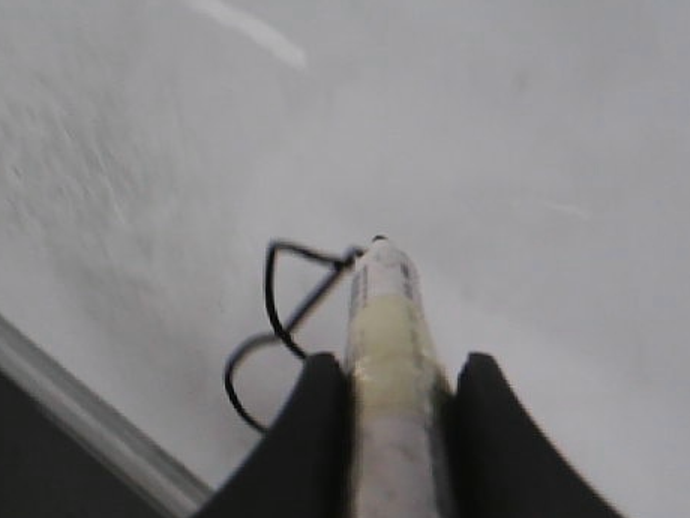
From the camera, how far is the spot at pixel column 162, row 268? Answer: ~30.4 centimetres.
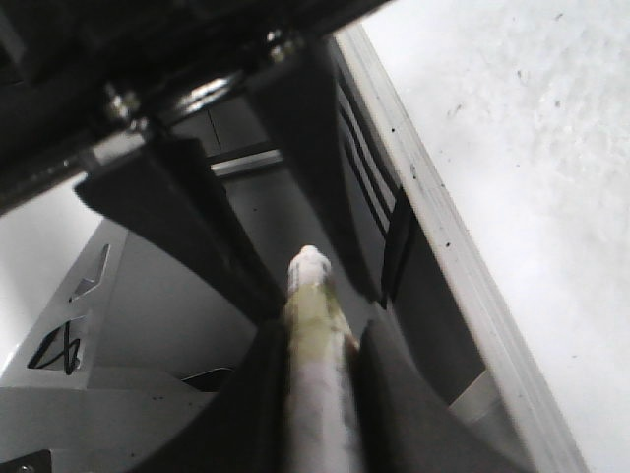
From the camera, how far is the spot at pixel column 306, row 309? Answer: ~11.3 centimetres.
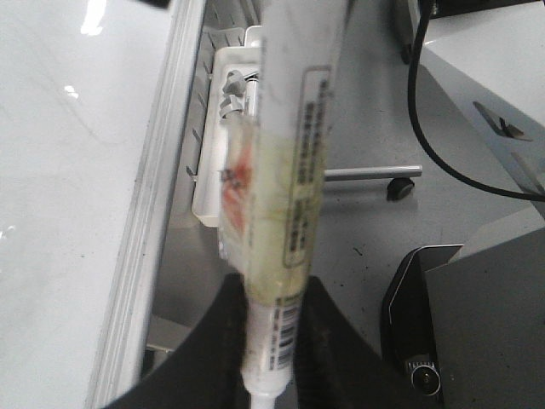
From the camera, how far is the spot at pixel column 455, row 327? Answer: ~73.6 centimetres.
